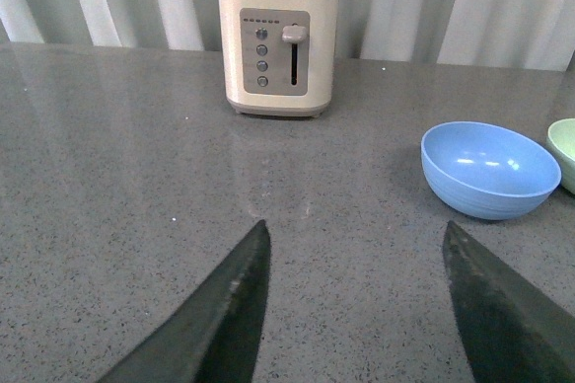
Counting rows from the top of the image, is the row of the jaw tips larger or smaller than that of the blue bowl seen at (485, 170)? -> The row number is larger for the jaw tips.
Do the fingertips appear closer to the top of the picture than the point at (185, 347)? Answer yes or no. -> Yes.
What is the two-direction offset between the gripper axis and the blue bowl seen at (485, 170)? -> The gripper should go 18.4 centimetres right and 17.0 centimetres down.
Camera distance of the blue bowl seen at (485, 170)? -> Somewhere near 44.3 centimetres.
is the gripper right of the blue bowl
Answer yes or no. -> No.
